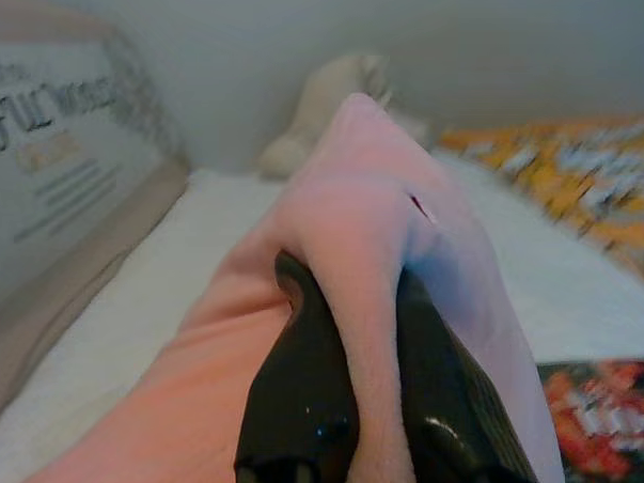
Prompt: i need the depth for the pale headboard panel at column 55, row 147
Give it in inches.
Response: Somewhere near 28.8in.

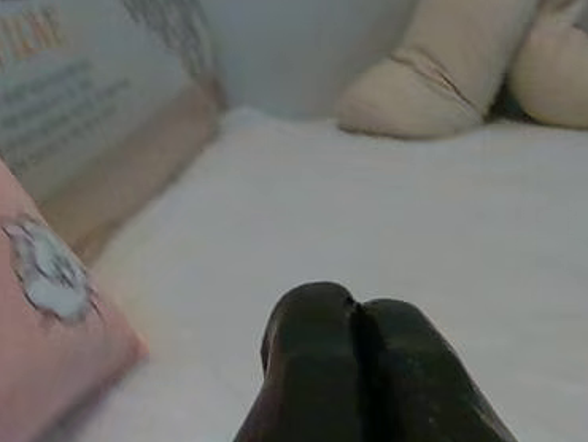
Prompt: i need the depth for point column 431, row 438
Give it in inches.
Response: Somewhere near 2.4in.

